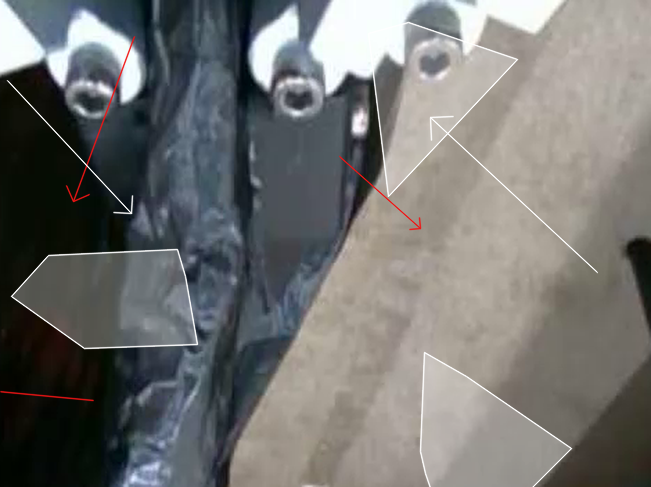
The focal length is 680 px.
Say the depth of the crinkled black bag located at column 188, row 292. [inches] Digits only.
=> 3.9
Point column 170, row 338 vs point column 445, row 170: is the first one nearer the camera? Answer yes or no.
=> Yes.
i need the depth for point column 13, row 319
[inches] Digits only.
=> 7.1
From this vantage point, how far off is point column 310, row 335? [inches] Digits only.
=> 31.7
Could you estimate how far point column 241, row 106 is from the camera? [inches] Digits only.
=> 3.8
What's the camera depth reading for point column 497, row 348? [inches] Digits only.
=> 32.4
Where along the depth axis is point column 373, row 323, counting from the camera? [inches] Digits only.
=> 31.2
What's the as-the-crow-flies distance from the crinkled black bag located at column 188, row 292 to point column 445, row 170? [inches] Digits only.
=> 22.3
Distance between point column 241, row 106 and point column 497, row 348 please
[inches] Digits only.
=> 30.2
